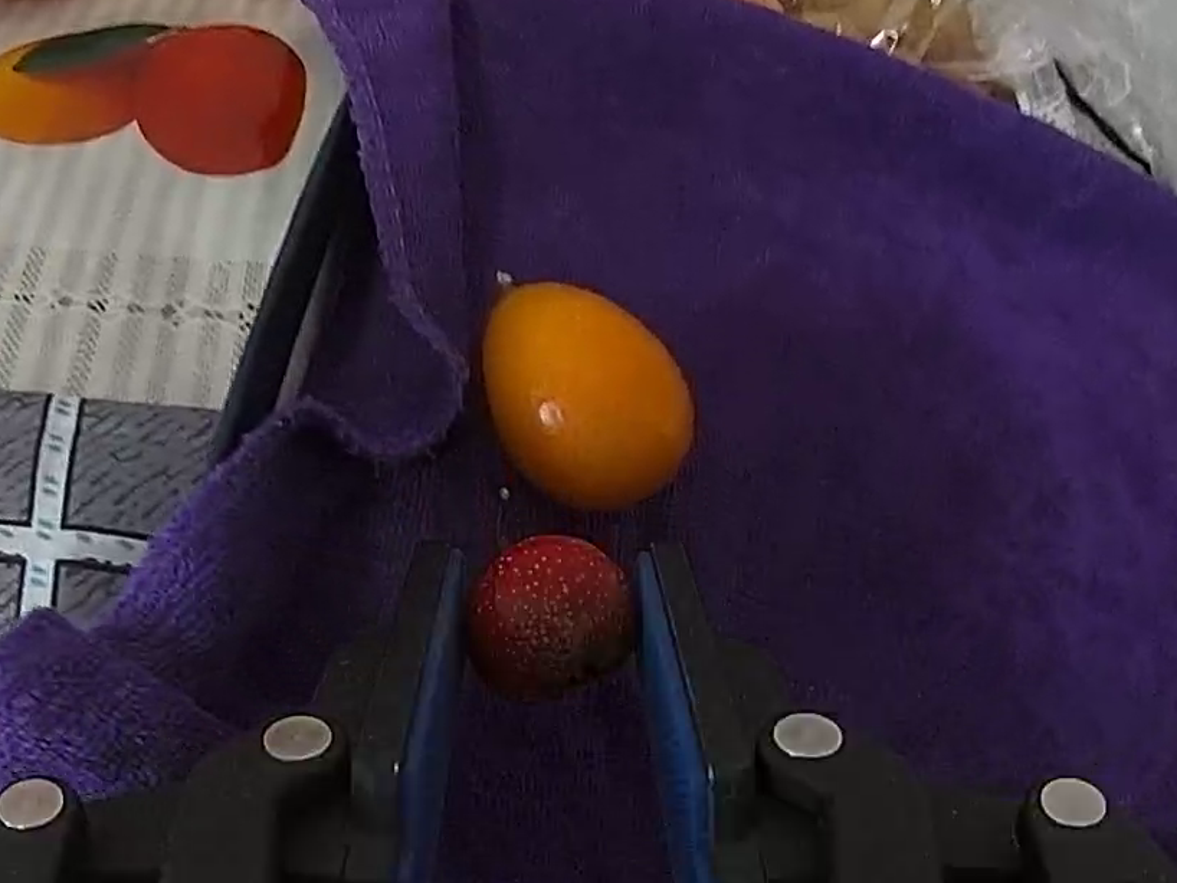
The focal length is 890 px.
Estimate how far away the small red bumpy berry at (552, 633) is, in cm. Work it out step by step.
Real size ≈ 2.0 cm
Edges: (542, 535), (559, 693)
Apparent size = √((559 − 542)² + (693 − 535)²) = 159 px
Distance from the camera = focal length × real size ÷ apparent size = 890 × 2.0 ÷ 159 = 11.2 cm
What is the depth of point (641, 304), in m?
0.182
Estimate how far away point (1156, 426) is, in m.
0.209
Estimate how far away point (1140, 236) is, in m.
0.227
